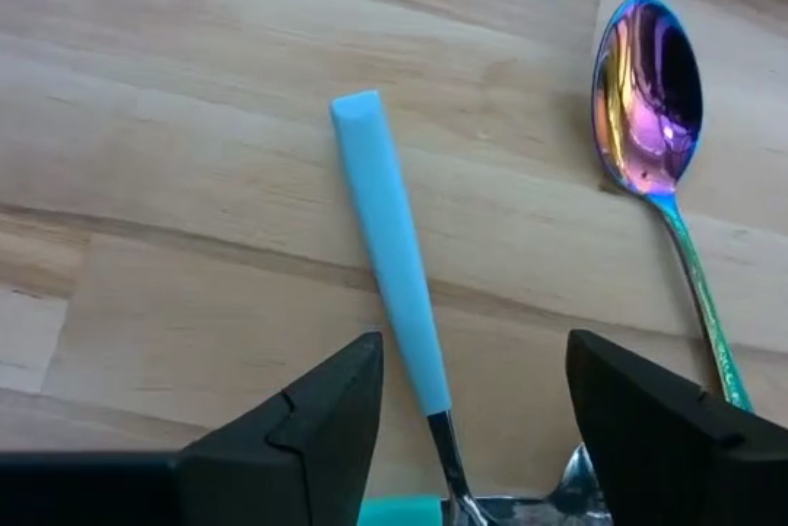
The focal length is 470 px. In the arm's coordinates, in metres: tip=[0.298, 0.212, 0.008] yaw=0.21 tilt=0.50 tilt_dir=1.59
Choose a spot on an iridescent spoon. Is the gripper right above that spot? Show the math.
Iridescent spoon: at (648, 82)
Spot straight below the gripper: (460, 347)
Gap right in the picture ≈ 0.051 m
Gap up in the picture ≈ 0.072 m
Picture right, in the arm's axes = (cos(yaw), sin(yaw)) = (cos(0.21), sin(0.21)) = (0.978, 0.208)
Picture up, in the arm's axes = (-sin(yaw), cos(yaw)) = (-0.208, 0.978)
Move = gap right · picture right + gap up · picture up = 0.051 · (0.978, 0.208) + 0.072 · (-0.208, 0.978) = (0.035, 0.081) m
New position = tip + move = (0.298, 0.212) + (0.035, 0.081) = (0.333, 0.293) m
Length of the move = √(0.035² + 0.081²) = 0.088 m
Lined up (within 0.02 m)? 0.088 ≥ 0.02, so no
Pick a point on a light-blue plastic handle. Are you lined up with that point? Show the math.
Light-blue plastic handle: at (362, 130)
Spot straight below the gripper: (460, 347)
Gap right in the picture ≈ -0.028 m
Gap up in the picture ≈ 0.057 m
Picture right, in the arm's axes = (cos(yaw), sin(yaw)) = (cos(0.21), sin(0.21)) = (0.978, 0.208)
Picture up, in the arm's axes = (-sin(yaw), cos(yaw)) = (-0.208, 0.978)
Move = gap right · picture right + gap up · picture up = -0.028 · (0.978, 0.208) + 0.057 · (-0.208, 0.978) = (-0.039, 0.050) m
New position = tip + move = (0.298, 0.212) + (-0.039, 0.050) = (0.259, 0.262) m
Length of the move = √((-0.039)² + 0.050²) = 0.063 m
Lined up (within 0.02 m)? 0.063 ≥ 0.02, so no
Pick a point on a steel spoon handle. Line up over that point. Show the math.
Steel spoon handle: at (728, 371)
Spot straight below the gripper: (460, 347)
Gap right in the picture ≈ 0.078 m
Gap up in the picture ≈ -0.007 m
Picture right, in the arm's axes = (cos(yaw), sin(yaw)) = (cos(0.21), sin(0.21)) = (0.978, 0.208)
Picture up, in the arm's axes = (-sin(yaw), cos(yaw)) = (-0.208, 0.978)
Move = gap right · picture right + gap up · picture up = 0.078 · (0.978, 0.208) + (-0.007) · (-0.208, 0.978) = (0.078, 0.009) m
New position = tip + move = (0.298, 0.212) + (0.078, 0.009) = (0.376, 0.221) m
Length of the move = √(0.078² + 0.009²) = 0.079 m
Lined up before the move (within 0.02 m)? 0.079 ≥ 0.02, so no
